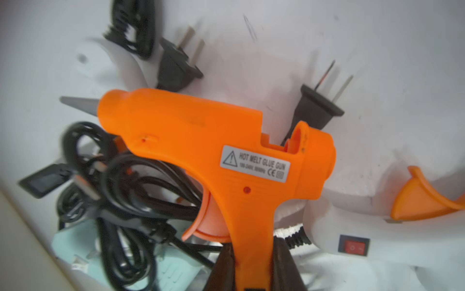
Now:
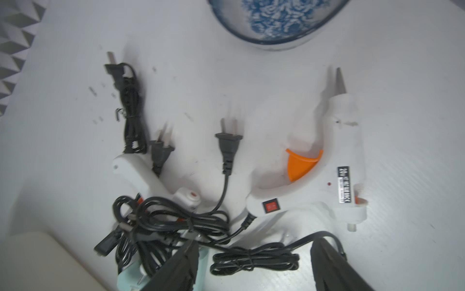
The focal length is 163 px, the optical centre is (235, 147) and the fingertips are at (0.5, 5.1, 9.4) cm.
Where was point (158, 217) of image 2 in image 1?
[147, 189]
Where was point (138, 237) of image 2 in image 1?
[105, 215]
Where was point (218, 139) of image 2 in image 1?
[301, 96]
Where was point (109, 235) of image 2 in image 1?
[48, 169]
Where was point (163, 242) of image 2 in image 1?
[148, 236]
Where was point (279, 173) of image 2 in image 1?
[366, 192]
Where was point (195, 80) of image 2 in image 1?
out of view
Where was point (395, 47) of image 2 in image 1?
out of view
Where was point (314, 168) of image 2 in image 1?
[450, 218]
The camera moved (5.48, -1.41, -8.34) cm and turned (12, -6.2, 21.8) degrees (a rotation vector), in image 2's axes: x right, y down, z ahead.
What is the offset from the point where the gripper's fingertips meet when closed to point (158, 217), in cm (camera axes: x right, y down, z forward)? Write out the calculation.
Same point in image 1: (147, 189)
Lens distortion: small, but non-square pixels can throw off triangulation
Depth by eye ~ 17.3 cm
Right of the camera ~ -8.2 cm
Down from the camera ~ 6.9 cm
From the fingertips = (right, down, depth) - fingertips = (-8.2, 6.9, 17.3) - (0.5, 5.1, 9.4) = (-8.7, 1.8, 7.9) cm
Is that point where the fingertips would close? no
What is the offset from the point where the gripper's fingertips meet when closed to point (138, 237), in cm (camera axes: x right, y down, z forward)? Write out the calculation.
Same point in image 1: (105, 215)
Lens distortion: small
With the camera's turn undone = (105, 215) rotated by (-12, 6.2, -21.8) degrees = (157, 298)
Shift in y = 298 - 237 = 61 px
Pixels from centre = 298 - 147 = 151 px
Depth = (focal length * move down - pixels from centre * move ahead) / shift = (163 * (-1.41) - 151 * (-8.34)) / 61 = (-229.83 - (-1259.34)) / 61 = 1029.51 / 61 = 16.9 cm
Right of the camera ~ -10.0 cm
Down from the camera ~ 8.7 cm
From the fingertips = (right, down, depth) - fingertips = (-10.0, 8.7, 16.9) - (0.5, 5.1, 9.4) = (-10.5, 3.6, 7.5) cm
Is that point where the fingertips would close? no
